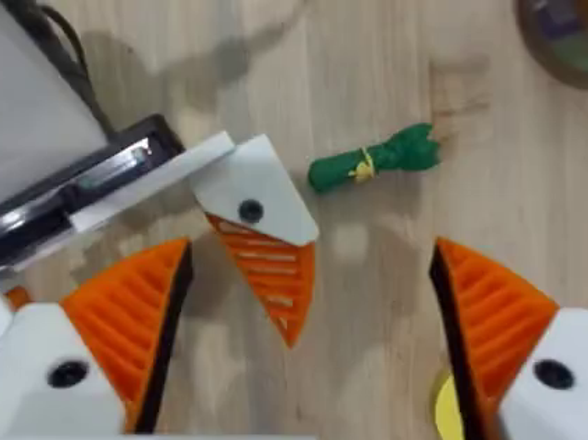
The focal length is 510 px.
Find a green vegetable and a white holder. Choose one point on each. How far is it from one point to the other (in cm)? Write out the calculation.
Green vegetable: at (376, 159), depth ≈ 37.8 cm
White holder: at (251, 195), depth ≈ 22.3 cm
Offset in the image plane ≈ 8.9 cm
Depth offset = 37.8 - 22.3 = 15.5 cm
Distance = √(offset in the image plane² + depth offset²) = √(8.9² + 15.5²) = 17.9 cm
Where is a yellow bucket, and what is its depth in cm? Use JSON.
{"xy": [571, 41], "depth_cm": 33.6}
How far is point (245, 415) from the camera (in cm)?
41.4
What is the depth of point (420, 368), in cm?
41.8
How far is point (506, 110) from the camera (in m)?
0.40
